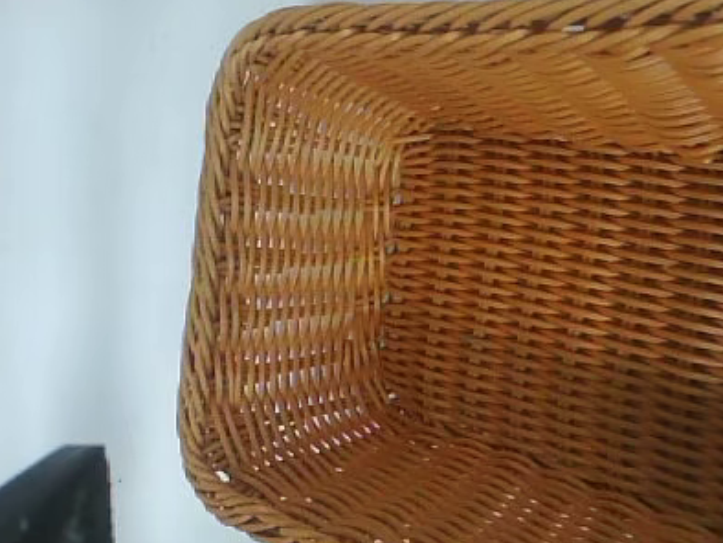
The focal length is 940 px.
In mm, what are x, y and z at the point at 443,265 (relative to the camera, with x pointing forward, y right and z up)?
(381, 33, 3)

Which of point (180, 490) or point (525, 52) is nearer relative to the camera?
point (525, 52)

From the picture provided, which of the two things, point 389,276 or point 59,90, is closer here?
point 389,276

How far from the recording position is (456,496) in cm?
33.6

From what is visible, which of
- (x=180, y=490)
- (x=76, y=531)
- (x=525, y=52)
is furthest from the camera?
(x=180, y=490)

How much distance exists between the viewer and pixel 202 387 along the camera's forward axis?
0.357 m

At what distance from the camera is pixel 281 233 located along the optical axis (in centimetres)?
36.9

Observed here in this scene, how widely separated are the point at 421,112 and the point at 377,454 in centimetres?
13.7

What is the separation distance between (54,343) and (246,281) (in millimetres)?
281

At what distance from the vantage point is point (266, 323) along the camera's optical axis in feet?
1.214

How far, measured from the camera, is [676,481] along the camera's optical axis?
307 millimetres

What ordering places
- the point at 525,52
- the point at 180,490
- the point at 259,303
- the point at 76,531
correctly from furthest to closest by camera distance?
the point at 180,490 > the point at 259,303 > the point at 525,52 > the point at 76,531

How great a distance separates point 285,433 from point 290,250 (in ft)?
0.240

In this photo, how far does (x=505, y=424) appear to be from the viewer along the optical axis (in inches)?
14.08

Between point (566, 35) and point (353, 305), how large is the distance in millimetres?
174

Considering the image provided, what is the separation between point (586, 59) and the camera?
0.257 m

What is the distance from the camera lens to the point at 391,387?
39.8 centimetres

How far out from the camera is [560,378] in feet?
1.119

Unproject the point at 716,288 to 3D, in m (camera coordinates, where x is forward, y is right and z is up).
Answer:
(0.302, 0.116, -0.006)

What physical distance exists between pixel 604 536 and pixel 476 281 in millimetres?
110

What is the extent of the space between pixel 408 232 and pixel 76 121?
11.26 inches

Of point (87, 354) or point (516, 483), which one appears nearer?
point (516, 483)

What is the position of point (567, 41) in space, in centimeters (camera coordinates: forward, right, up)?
(25.3, 5.6, 6.3)
